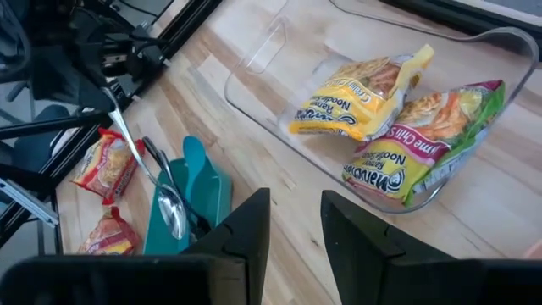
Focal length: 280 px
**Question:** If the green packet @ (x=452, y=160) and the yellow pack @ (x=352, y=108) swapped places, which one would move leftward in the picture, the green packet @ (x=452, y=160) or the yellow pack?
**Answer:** the green packet

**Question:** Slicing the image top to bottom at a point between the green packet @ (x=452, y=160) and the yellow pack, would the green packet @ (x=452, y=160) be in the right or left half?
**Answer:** right

